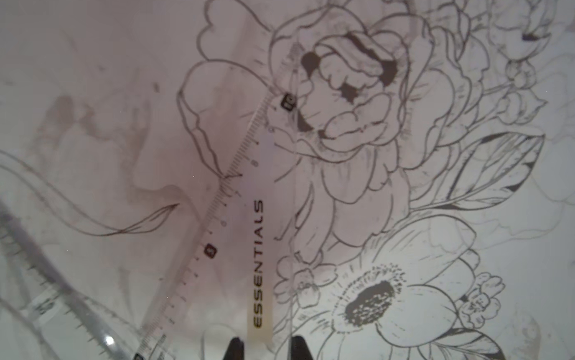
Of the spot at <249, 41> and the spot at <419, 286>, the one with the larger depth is the spot at <419, 286>.
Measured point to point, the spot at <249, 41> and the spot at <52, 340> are 5 inches apart.
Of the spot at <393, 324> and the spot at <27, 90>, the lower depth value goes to the spot at <27, 90>.
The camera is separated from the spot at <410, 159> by 5 inches.
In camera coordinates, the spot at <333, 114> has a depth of 4 inches.
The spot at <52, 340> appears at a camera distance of 4 inches.
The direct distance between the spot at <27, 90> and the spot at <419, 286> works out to 6 inches.
